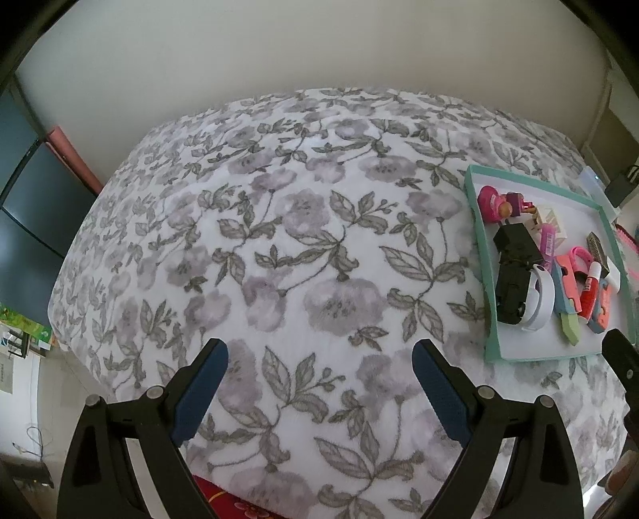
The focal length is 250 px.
(1) What depth does the camera see the shallow teal-rimmed tray at [481, 240] at (cm)?
Solution: About 20.5 cm from the camera.
(2) Please report the distance between the lens and the flowered blanket at [279, 247]. Give it in cm.
Solution: 26.5 cm.
(3) What's farther from the viewpoint: point [322, 479] or point [229, 426]?
Solution: Point [229, 426], I'd say.
(4) How far away from the viewer does point [351, 472] sit (cm)?
Solution: I'd estimate 15.7 cm.
